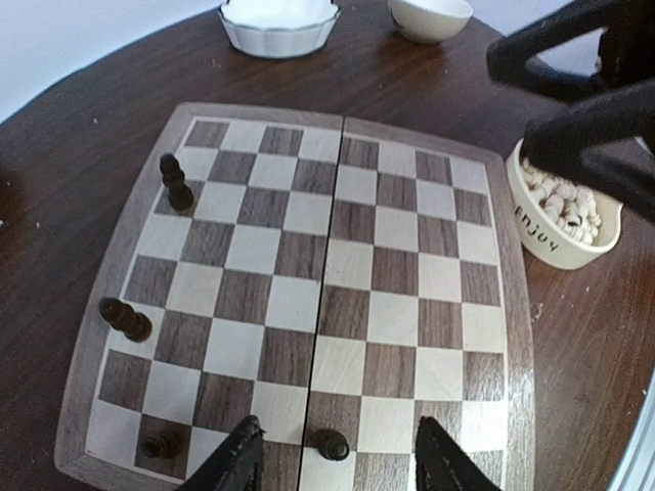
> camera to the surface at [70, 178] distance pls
approximately 9.3 in
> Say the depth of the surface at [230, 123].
approximately 9.8 in
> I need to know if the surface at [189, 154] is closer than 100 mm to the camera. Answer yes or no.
no
